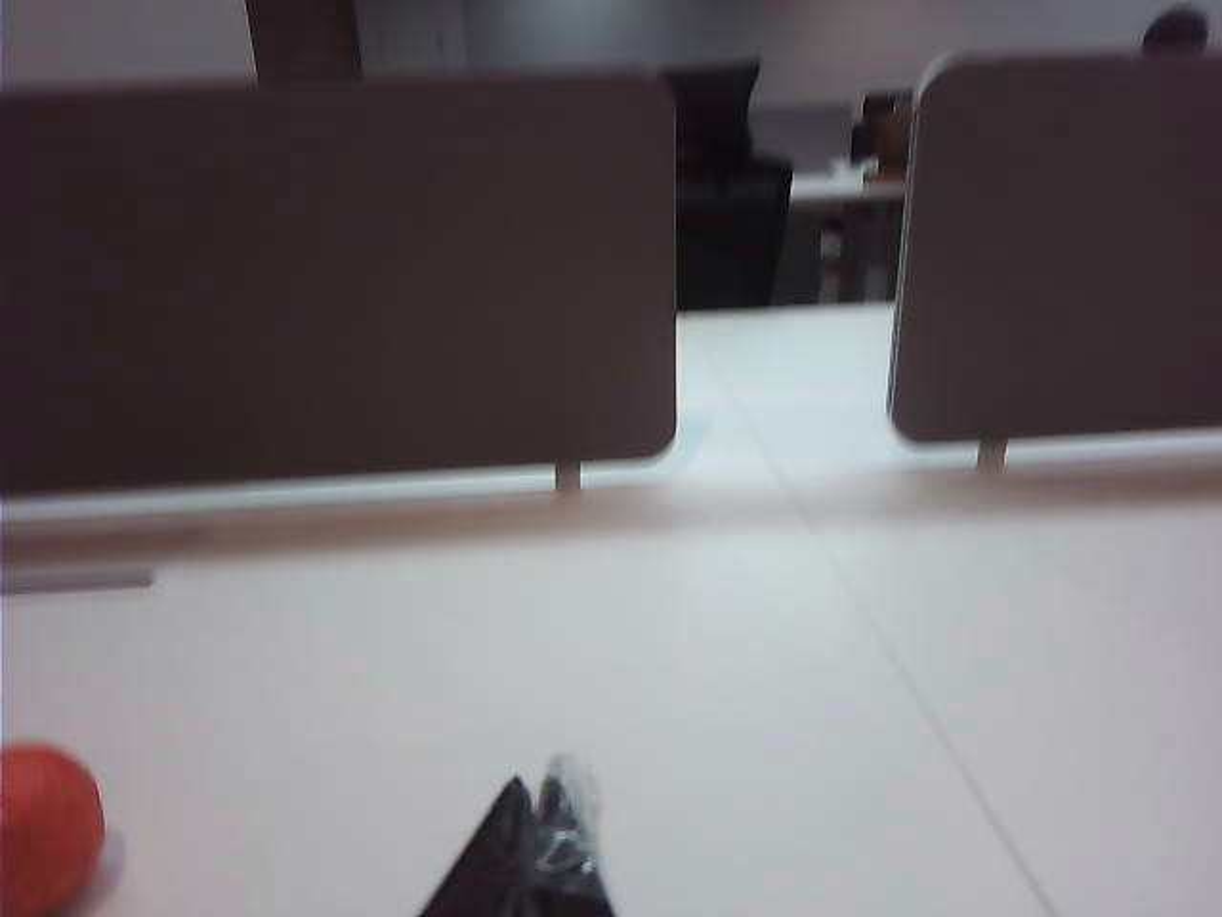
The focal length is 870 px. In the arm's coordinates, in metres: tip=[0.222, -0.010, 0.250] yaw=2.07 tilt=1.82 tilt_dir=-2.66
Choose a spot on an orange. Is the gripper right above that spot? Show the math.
Orange: pixel (46, 828)
Going straight down, the gripper lands: below the picture
Error right in the picture ≈ -0.244 m
Error up in the picture ≈ 0.217 m
Picture right, in the arm's axes = (cos(yaw), sin(yaw)) = (cos(2.07), sin(2.07)) = (-0.479, 0.878)
Picture up, in the arm's axes = (-sin(yaw), cos(yaw)) = (-0.878, -0.479)
Move = error right * picture right + error up * picture up = -0.244 * (-0.479, 0.878) + 0.217 * (-0.878, -0.479) = (-0.074, -0.318) m
Target = tip + move = (0.222, -0.010) + (-0.074, -0.318) = (0.148, -0.328) m
Distance to move = sqrt((-0.074)^2 + (-0.318)^2) = 0.326 m
Lined up (within 0.02 m)? 0.326 >= 0.02, so no
